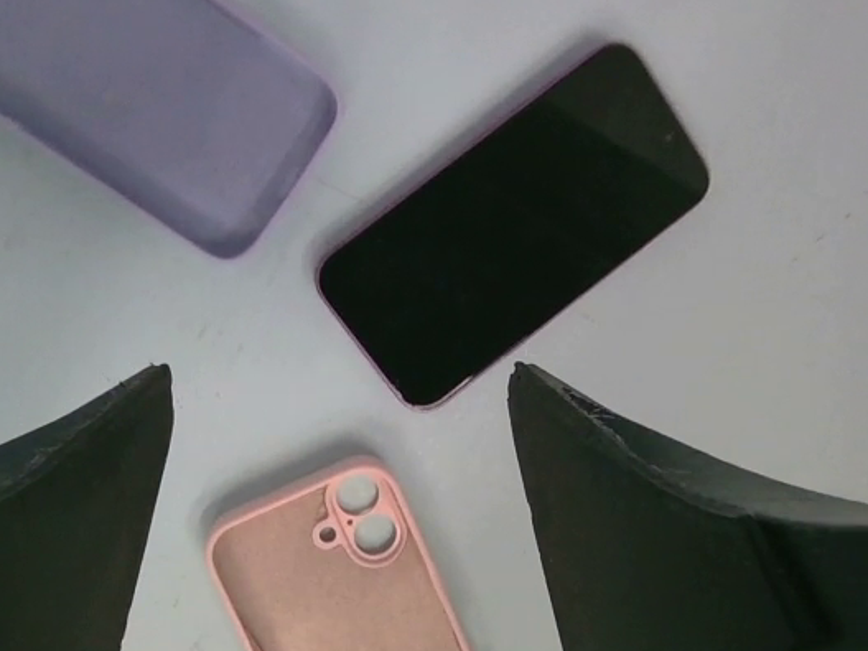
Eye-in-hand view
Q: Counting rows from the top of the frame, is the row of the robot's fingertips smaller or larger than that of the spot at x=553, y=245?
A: The row number is larger for the robot's fingertips.
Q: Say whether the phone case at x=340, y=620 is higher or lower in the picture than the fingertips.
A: The phone case at x=340, y=620 is lower in the picture.
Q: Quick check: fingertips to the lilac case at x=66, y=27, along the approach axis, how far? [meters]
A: Something like 0.123 m.
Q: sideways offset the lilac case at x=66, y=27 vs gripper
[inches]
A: Something like 3.5 in to the left.
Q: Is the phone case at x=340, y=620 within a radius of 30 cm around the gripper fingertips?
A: Yes
